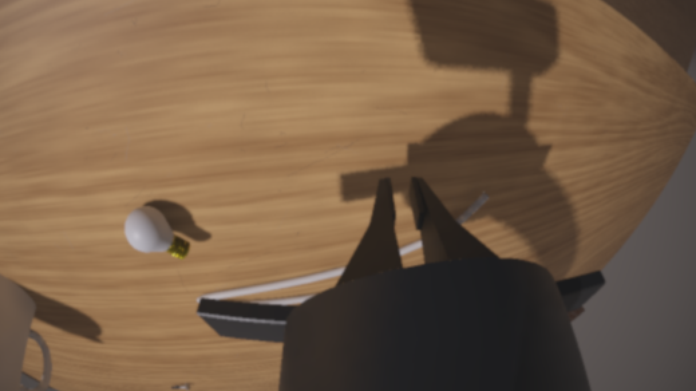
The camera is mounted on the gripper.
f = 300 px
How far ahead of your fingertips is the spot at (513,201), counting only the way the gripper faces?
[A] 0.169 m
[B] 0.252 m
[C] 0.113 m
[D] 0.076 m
[D]
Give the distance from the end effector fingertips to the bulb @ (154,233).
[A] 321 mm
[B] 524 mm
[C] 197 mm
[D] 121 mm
[D]
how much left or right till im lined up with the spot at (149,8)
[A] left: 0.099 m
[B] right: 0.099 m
[A]
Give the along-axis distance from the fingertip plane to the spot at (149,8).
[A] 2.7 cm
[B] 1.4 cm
[B]
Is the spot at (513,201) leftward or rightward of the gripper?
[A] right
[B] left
[A]
